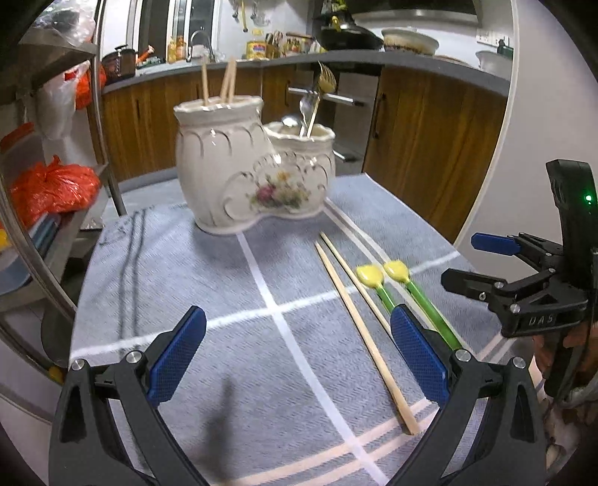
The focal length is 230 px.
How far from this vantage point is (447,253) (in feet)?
0.786

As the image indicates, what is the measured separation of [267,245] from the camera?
0.751 ft

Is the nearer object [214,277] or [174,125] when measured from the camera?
[214,277]

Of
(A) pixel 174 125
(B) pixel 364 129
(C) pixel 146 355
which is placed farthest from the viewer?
(A) pixel 174 125

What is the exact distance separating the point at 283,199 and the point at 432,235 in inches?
7.77

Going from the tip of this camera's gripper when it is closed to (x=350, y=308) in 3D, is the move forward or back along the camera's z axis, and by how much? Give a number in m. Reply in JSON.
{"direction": "forward", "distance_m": 0.045}

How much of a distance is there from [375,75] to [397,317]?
0.737 meters

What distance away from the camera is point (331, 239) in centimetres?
24.3

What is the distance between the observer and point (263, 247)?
227 mm

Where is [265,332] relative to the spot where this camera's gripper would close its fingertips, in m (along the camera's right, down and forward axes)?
(-0.022, 0.028, 0.027)

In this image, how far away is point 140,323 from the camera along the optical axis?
0.146m

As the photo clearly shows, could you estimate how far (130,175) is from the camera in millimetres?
1239

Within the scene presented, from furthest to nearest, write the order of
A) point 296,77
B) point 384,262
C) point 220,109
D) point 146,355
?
point 296,77 > point 384,262 > point 220,109 > point 146,355

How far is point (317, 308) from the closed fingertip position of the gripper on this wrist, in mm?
52

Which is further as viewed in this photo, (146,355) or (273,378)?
(273,378)

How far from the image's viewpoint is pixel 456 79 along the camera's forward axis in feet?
1.060

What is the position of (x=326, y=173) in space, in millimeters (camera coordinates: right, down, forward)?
(32, -75, 231)

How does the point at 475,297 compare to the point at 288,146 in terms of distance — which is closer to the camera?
the point at 475,297

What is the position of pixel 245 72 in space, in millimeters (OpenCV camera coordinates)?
(-332, -1138, 1175)

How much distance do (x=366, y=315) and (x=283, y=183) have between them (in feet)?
0.476

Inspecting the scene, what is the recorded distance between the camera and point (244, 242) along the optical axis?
0.231m

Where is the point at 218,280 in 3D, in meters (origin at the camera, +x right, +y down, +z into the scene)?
(-0.068, 0.030, 0.190)

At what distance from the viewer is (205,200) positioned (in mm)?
198

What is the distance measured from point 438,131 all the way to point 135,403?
0.649 metres

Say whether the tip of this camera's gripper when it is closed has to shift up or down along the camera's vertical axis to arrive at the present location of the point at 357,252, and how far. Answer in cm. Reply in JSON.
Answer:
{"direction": "up", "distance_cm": 2.7}

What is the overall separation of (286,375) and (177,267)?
138 millimetres

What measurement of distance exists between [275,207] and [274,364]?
0.163 meters
